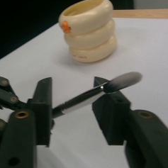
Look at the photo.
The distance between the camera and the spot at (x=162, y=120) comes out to 0.20 m.
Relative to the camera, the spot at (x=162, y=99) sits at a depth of 0.22 m.
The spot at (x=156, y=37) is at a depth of 0.33 m.
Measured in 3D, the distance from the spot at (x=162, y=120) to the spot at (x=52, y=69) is 0.23 m.
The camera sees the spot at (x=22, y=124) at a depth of 0.06 m.
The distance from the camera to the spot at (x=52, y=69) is 0.34 m.
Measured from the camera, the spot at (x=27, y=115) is 0.07 m away.
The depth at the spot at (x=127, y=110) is 0.08 m.
